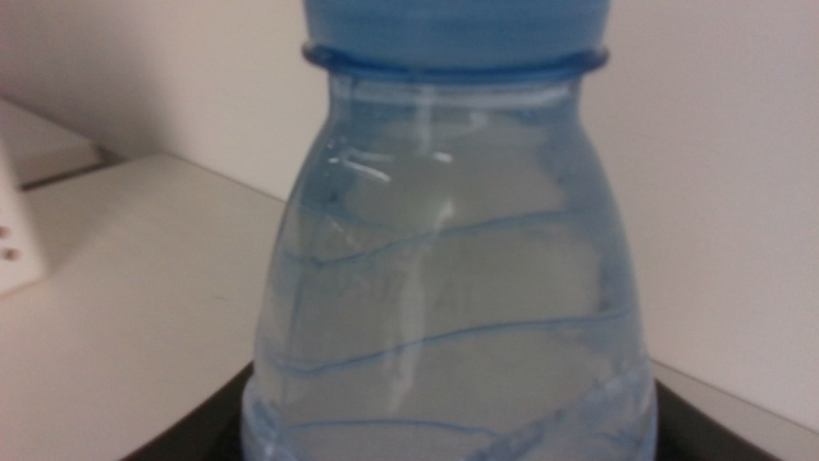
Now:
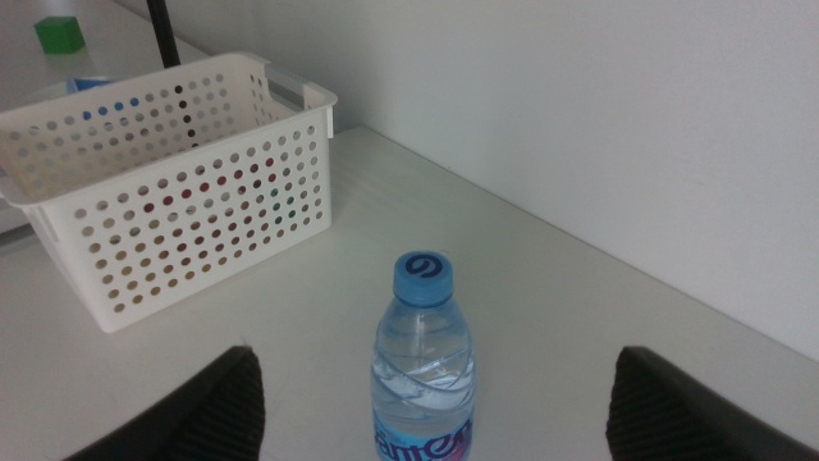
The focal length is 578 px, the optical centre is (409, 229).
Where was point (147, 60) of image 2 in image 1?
out of view
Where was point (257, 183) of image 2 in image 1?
out of view
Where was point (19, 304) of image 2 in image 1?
out of view
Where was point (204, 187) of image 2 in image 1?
out of view
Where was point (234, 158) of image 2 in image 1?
out of view
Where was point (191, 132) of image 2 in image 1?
out of view
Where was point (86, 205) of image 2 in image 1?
out of view
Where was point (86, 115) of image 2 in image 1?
out of view
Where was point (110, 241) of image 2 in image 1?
out of view
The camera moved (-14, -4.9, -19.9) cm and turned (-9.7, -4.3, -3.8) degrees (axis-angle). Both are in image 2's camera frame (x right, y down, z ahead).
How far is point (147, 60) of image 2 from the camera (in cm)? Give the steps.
Same point in image 1: out of view, so can't triangulate
Depth by eye: about 102.0 cm
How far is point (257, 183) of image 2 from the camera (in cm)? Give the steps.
Same point in image 1: out of view, so can't triangulate
Depth by eye: about 50.6 cm
